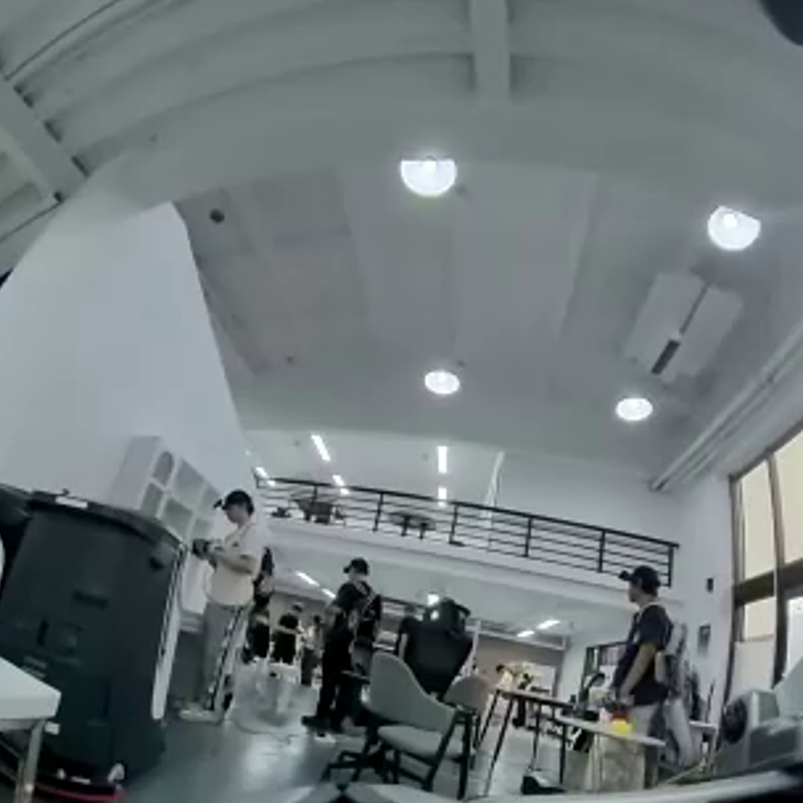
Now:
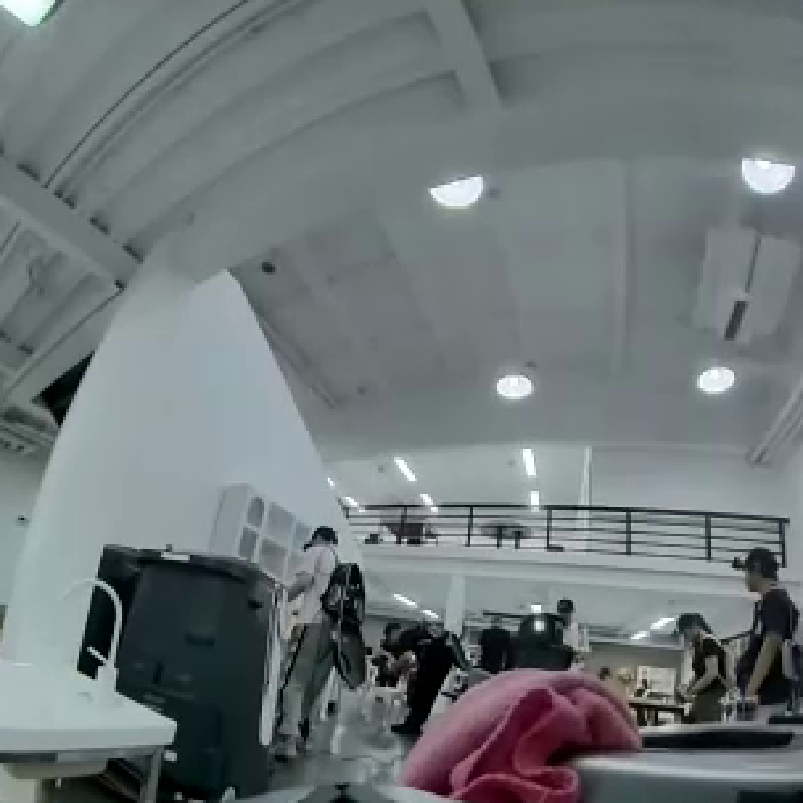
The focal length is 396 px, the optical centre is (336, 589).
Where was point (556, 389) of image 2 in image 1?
[481, 391]
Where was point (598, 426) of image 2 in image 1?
[514, 433]
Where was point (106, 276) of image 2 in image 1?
[46, 187]
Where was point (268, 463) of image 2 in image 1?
[182, 418]
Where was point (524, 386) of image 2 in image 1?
[451, 384]
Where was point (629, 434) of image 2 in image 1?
[542, 445]
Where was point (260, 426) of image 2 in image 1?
[180, 378]
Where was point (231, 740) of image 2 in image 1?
[119, 713]
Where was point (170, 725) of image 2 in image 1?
[53, 694]
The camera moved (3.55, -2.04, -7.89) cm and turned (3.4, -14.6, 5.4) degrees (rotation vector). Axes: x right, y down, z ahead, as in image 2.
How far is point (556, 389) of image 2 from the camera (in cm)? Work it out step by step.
In image 1: (481, 391)
Lens distortion: too large to triangulate
Depth ≈ 570.7 cm
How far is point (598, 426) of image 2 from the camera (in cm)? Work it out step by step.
In image 1: (514, 433)
Lens distortion: too large to triangulate
Depth ≈ 552.5 cm
